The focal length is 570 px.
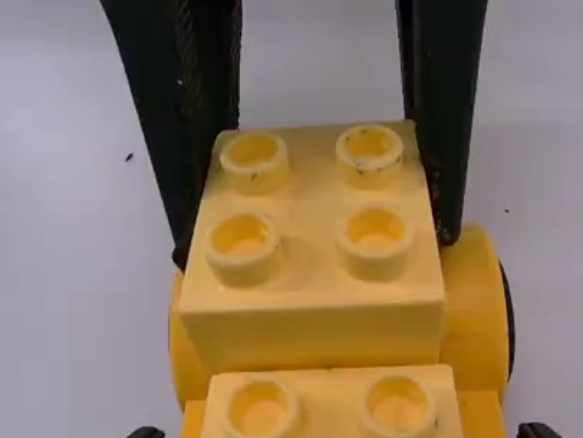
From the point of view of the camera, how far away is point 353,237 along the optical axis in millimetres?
75

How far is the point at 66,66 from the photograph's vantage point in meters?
0.229

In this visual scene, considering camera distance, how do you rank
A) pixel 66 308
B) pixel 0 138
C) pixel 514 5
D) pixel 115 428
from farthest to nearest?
pixel 514 5
pixel 0 138
pixel 66 308
pixel 115 428

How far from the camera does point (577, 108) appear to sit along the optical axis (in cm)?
17.3

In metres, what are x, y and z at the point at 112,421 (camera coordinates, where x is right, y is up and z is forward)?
(-0.037, -0.042, 0.117)

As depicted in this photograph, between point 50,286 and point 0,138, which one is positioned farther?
point 0,138

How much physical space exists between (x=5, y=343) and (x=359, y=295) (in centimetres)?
10.2

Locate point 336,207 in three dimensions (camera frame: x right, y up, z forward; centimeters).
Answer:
(0.7, 0.2, 8.0)

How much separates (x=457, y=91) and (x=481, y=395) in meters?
0.049

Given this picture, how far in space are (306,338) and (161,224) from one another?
3.71 inches

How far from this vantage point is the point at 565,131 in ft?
0.544

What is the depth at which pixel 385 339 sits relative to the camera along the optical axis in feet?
0.236

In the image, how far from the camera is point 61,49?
241 millimetres

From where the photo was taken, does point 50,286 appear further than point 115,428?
Yes

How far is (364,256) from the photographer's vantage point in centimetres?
7.0

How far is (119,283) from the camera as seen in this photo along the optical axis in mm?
144

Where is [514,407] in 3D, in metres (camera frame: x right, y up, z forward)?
(0.044, -0.037, 0.106)

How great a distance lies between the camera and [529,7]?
22.3 centimetres

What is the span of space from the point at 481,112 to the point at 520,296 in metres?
0.074

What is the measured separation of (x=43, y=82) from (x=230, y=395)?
0.187 meters

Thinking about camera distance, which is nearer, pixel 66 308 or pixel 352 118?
pixel 66 308

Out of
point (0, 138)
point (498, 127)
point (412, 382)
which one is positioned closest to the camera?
point (412, 382)

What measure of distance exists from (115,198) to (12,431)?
0.071 metres
